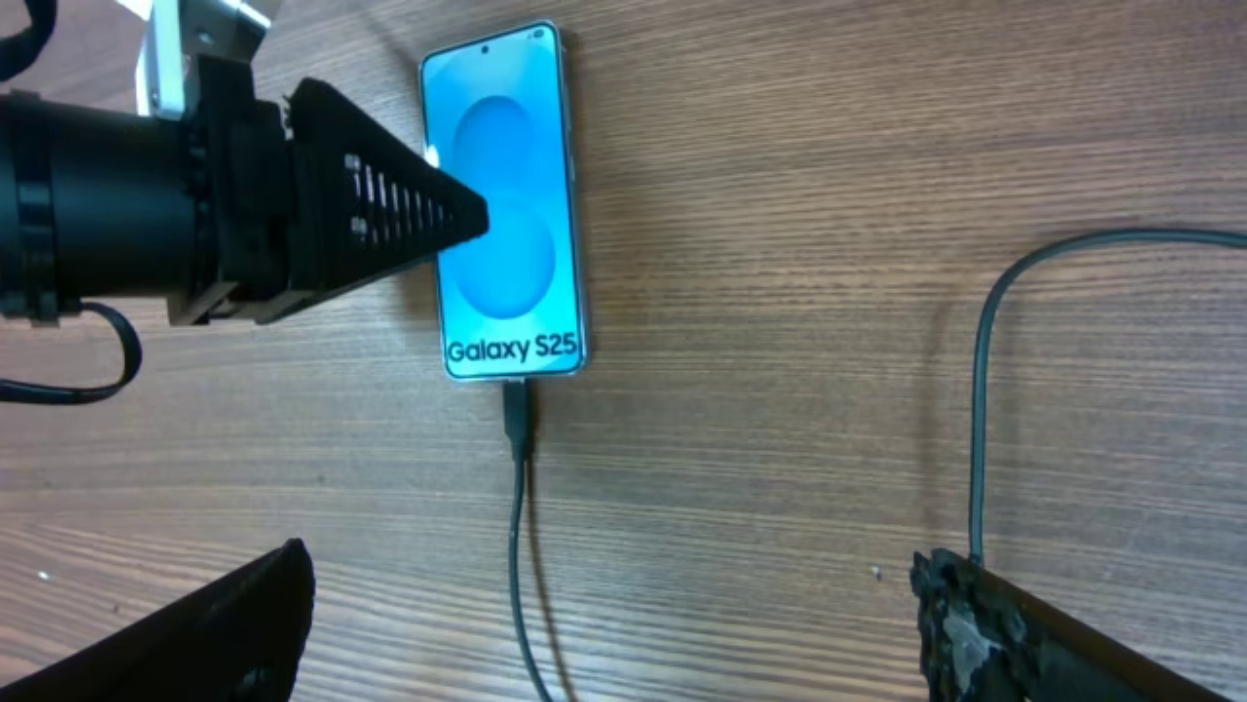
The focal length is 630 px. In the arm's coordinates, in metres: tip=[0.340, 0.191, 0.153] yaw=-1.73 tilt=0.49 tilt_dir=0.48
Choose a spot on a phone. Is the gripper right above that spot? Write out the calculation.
Phone: pixel (491, 78)
Spot straight below the gripper: (745, 423)
Offset right in the image ≈ -0.107 m
Offset up in the image ≈ 0.144 m
Image right, in the arm's axes = (cos(yaw), sin(yaw)) = (cos(-1.73), sin(-1.73)) = (-0.159, -0.987)
Image up, in the arm's axes = (-sin(yaw), cos(yaw)) = (0.987, -0.159)
Move = offset right · image right + offset up · image up = -0.107 · (-0.159, -0.987) + 0.144 · (0.987, -0.159) = (0.159, 0.083) m
New position = tip + move = (0.340, 0.191) + (0.159, 0.083) = (0.499, 0.274) m
Distance to move = √(0.159² + 0.083²) = 0.179 m
Lined up (within 0.02 m)? 0.179 ≥ 0.02, so no
